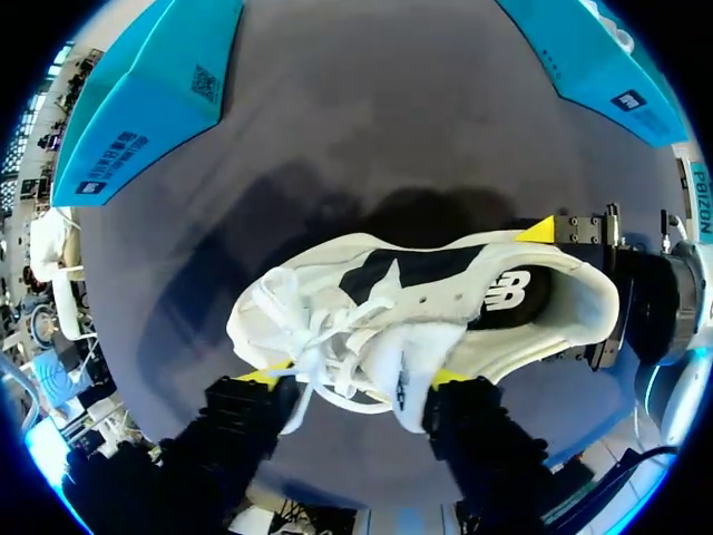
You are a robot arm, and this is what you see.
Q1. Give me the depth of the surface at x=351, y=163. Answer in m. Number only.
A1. 0.189

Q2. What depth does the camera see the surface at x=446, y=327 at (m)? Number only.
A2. 0.102

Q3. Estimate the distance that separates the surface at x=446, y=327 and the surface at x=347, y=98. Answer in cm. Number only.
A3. 21.1

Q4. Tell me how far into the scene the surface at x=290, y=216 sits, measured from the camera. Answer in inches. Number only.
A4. 8.0

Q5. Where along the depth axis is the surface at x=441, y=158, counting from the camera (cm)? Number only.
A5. 17.9

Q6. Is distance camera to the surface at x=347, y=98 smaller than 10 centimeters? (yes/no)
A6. No

